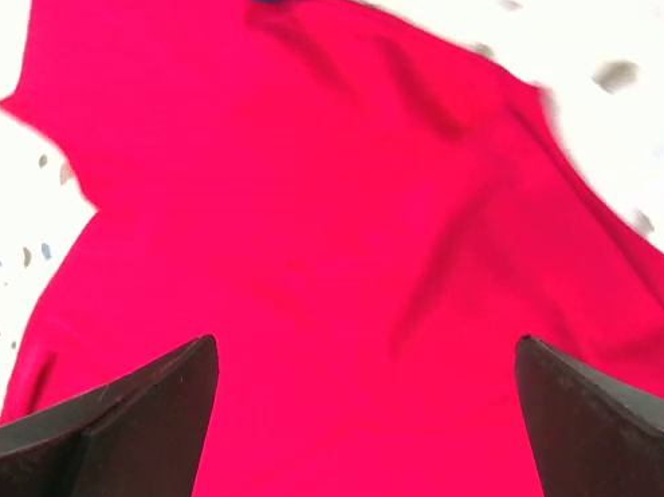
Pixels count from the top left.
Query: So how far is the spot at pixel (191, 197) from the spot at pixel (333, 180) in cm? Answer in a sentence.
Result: I get 10.0 cm.
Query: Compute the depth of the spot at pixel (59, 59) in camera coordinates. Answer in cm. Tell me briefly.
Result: Approximately 36.6 cm.
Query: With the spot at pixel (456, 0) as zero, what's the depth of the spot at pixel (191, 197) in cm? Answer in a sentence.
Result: It's 8.0 cm farther away.
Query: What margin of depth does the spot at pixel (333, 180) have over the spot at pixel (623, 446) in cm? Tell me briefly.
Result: 23.1 cm behind.
